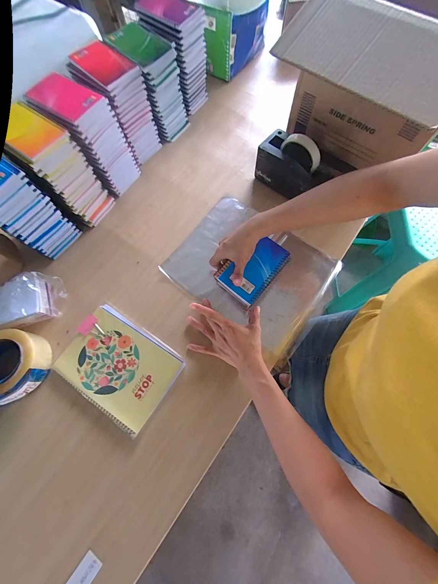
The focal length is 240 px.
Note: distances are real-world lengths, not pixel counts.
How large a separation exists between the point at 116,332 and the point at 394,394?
47.8 cm

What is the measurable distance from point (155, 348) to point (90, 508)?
0.970 feet

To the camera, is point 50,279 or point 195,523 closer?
point 50,279

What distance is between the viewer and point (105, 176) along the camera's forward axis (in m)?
0.58

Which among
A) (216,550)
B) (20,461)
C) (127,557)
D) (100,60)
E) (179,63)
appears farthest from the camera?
(216,550)

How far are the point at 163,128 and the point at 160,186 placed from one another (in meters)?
0.17

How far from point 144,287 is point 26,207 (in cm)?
26.4

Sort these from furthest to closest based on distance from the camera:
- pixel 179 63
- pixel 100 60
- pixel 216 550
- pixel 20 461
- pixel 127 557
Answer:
pixel 216 550, pixel 179 63, pixel 100 60, pixel 20 461, pixel 127 557

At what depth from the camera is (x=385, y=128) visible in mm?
485

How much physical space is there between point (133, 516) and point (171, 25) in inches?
39.79

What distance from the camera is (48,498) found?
0.44 m

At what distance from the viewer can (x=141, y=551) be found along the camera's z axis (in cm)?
40.5

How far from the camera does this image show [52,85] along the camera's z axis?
19.21 inches

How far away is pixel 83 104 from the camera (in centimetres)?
47.4

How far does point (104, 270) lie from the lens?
22.81 inches

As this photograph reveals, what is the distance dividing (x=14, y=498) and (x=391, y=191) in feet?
2.60

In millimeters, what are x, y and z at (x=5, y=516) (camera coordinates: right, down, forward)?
(-375, 393, 424)

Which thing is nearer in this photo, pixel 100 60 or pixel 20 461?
pixel 20 461

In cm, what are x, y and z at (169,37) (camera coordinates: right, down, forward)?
(-11.6, -59.5, 56.5)

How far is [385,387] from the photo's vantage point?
8.06 inches

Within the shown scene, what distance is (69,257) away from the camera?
59.2 centimetres

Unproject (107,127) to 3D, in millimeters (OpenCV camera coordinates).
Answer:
(-241, -357, 522)

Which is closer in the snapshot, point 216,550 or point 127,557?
point 127,557
